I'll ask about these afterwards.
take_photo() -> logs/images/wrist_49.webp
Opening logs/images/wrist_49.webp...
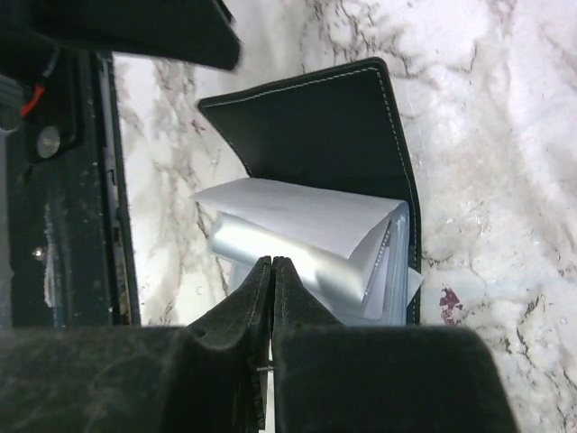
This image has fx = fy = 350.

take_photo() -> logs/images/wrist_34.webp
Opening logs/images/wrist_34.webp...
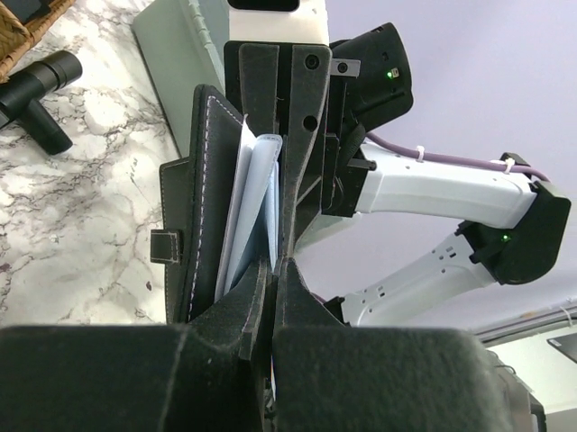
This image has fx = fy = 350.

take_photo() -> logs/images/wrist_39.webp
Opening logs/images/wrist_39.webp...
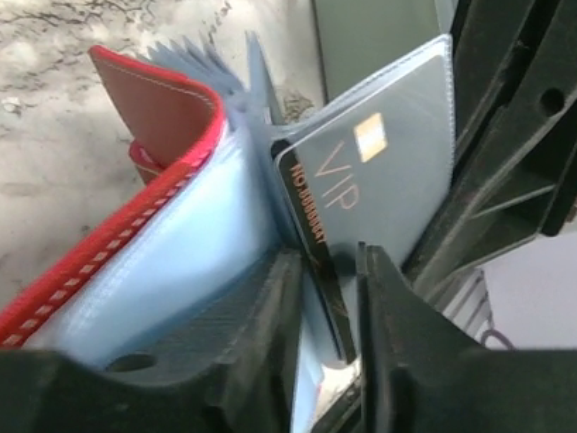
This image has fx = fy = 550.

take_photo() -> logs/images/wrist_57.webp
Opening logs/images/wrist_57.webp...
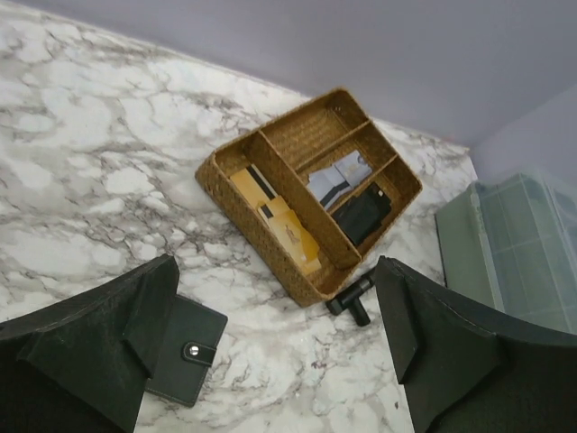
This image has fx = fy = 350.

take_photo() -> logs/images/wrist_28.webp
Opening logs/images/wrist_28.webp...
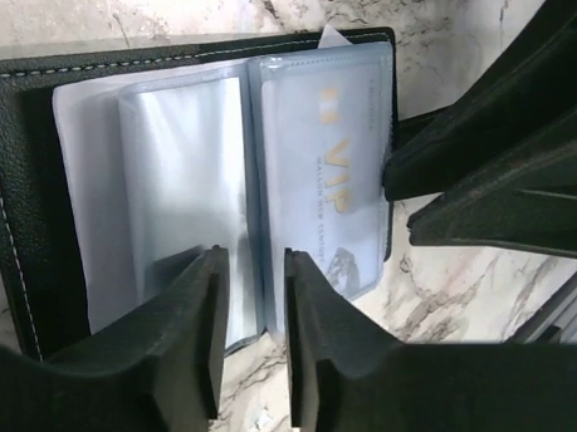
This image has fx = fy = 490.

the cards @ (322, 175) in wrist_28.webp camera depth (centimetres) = 16.6
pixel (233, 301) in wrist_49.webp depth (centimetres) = 9.7
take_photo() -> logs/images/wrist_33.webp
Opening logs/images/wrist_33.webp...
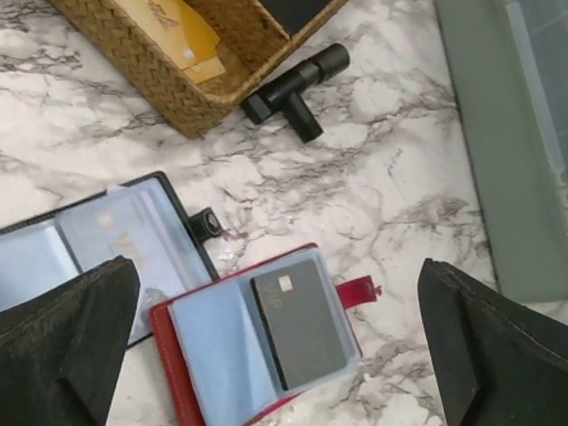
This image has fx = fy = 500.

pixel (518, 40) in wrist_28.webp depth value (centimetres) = 17.3
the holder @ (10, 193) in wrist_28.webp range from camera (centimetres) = 10.8
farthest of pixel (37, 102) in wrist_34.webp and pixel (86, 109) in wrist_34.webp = pixel (86, 109) in wrist_34.webp
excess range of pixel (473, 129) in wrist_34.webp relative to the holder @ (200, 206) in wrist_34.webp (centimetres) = 59.8
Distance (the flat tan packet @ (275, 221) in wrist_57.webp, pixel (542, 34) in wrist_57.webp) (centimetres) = 61.8
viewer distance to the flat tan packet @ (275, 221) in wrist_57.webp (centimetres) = 53.6
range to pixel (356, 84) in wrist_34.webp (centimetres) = 27.2
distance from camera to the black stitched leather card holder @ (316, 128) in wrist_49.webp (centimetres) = 16.5
